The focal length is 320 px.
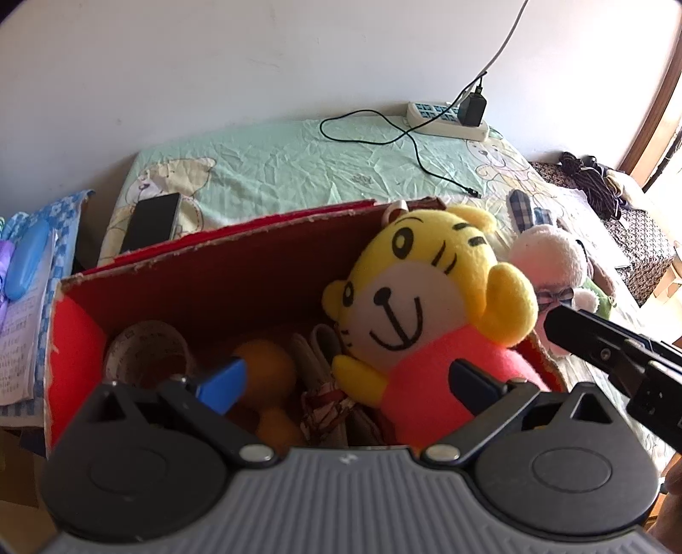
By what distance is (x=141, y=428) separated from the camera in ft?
0.191

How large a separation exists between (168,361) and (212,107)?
46.0 centimetres

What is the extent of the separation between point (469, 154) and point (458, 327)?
1.591 ft

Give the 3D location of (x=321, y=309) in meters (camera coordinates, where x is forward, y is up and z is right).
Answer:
(0.284, -0.024, -0.027)

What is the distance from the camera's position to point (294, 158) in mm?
466

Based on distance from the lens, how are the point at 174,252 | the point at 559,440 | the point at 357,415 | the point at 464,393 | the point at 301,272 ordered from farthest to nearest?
the point at 301,272, the point at 357,415, the point at 174,252, the point at 464,393, the point at 559,440

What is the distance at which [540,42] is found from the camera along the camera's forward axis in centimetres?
48.8

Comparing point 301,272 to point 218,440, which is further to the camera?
point 301,272

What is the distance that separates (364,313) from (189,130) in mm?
527

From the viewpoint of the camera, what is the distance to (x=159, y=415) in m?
0.078

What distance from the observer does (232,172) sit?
1.420 feet

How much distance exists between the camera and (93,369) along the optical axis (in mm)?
174

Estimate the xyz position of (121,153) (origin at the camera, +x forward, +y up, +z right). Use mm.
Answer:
(459, 252, -448)

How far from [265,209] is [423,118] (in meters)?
0.369

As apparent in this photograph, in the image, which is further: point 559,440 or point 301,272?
point 301,272

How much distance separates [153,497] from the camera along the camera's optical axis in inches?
1.55

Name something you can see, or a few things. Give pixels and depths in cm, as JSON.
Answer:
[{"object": "red box", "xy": [222, 273], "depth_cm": 20.6}]

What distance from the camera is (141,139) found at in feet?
1.499
